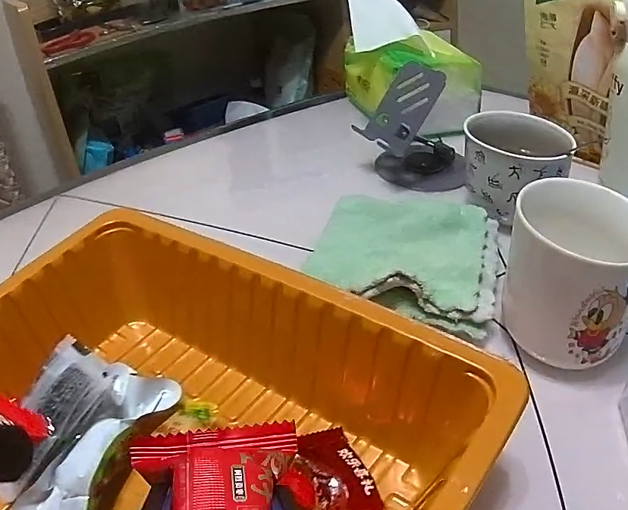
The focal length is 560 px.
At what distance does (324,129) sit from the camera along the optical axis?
0.590 m

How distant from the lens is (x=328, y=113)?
629 millimetres

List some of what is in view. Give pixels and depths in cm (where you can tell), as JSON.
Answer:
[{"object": "larger red snack packet", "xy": [222, 505], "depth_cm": 11.8}, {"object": "orange tray", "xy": [268, 301], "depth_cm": 28.6}, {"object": "candy", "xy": [14, 417]}, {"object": "silver-and-black packet", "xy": [78, 388], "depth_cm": 25.4}]

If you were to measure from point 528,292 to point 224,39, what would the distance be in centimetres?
124.3

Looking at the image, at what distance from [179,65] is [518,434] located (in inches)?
49.90

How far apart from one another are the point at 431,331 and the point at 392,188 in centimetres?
25.8

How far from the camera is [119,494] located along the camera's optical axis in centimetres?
24.9

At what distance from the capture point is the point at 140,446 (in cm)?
13.8

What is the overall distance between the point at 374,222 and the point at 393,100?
143 mm

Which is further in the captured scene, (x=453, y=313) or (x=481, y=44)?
(x=481, y=44)

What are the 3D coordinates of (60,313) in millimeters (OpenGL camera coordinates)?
(-153, -32, -318)

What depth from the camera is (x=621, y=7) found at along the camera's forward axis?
355 millimetres

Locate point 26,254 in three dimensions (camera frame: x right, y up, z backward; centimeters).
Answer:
(-24.5, 0.8, -44.4)

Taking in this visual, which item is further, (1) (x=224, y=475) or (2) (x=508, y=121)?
(2) (x=508, y=121)

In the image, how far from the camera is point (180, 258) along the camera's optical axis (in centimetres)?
31.8

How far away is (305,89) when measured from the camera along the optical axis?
123.1cm

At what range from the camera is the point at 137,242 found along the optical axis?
13.28 inches
